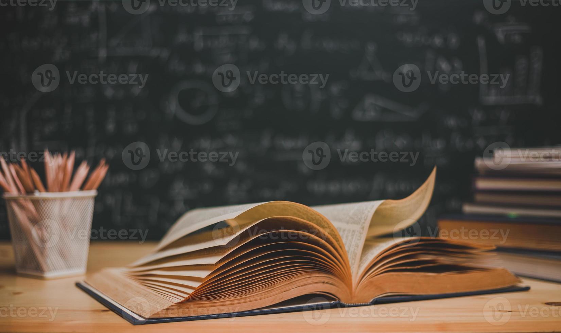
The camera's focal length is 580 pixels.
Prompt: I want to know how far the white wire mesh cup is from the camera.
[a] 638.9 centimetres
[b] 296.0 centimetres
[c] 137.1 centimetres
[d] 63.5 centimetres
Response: d

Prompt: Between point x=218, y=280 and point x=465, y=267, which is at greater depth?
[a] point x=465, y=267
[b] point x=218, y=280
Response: a

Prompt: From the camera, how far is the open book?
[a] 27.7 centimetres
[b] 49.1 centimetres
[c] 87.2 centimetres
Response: b

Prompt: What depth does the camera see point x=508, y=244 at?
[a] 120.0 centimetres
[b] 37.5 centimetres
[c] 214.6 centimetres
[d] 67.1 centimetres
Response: d

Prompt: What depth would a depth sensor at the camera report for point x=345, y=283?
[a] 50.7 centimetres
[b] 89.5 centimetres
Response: a

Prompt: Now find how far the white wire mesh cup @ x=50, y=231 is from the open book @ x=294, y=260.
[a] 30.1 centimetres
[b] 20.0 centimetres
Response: a

